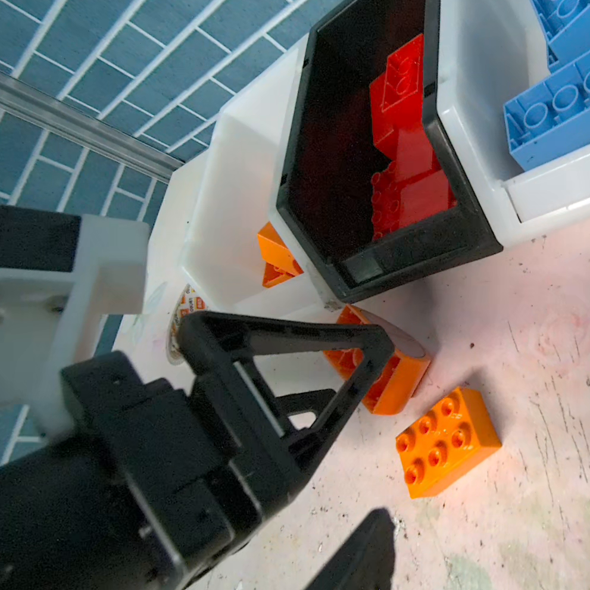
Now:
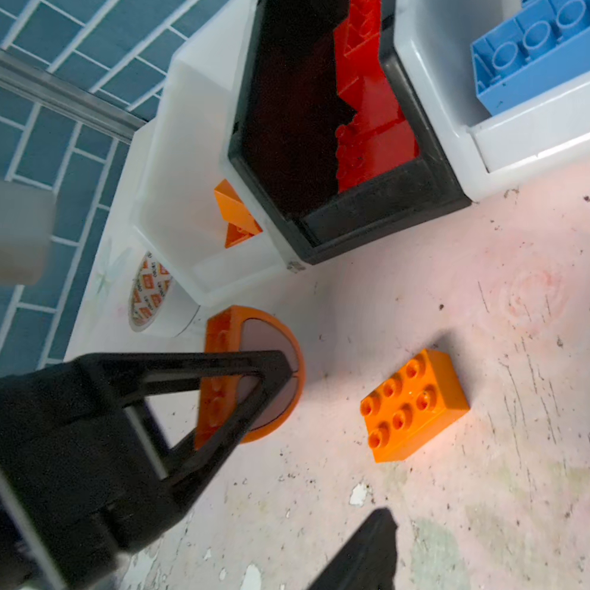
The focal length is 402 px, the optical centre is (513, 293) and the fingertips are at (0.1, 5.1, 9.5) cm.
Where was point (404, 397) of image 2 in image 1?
[439, 434]
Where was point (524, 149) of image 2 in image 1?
[555, 201]
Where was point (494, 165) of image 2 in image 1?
[526, 215]
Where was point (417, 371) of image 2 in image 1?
[452, 409]
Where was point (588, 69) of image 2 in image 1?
out of view
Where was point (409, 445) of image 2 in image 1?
[443, 481]
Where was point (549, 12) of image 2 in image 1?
[577, 77]
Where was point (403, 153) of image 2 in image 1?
[438, 202]
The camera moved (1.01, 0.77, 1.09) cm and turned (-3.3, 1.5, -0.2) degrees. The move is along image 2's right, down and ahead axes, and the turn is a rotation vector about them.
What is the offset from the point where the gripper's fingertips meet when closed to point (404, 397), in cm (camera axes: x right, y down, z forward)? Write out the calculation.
Match in image 1: (439, 434)
Lens distortion: small
Corrected for the turn = (439, 434) rotated by (3.3, -1.5, 0.2) degrees = (429, 409)
Parallax in x = 429 - 404 = 25 px
Pixels from centre = 429 - 513 = -84 px
Depth = (focal length × move right - pixels from centre × move ahead) / parallax = (402 × 1.01 - (-84) × 1.09) / 25 = (406.02 - (-91.56)) / 25 = 497.58 / 25 = 19.9 cm
Right of the camera ≈ -5.4 cm
Down from the camera ≈ 4.8 cm
Offset = (right, down, depth) - fingertips = (-5.4, 4.8, 19.9) - (0.1, 5.1, 9.5) = (-5.5, -0.3, 10.4) cm
Between the fingers? no
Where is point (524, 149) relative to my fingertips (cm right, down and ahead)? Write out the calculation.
Match in image 1: (555, 201)
Lens distortion: small, but non-square pixels can throw off triangulation
Estimated depth ≈ 17.7 cm
Right of the camera ≈ 0.5 cm
Down from the camera ≈ -5.9 cm
Offset = (right, down, depth) - fingertips = (0.5, -5.9, 17.7) - (0.1, 5.1, 9.5) = (0.4, -11.0, 8.2) cm
Between the fingers? no
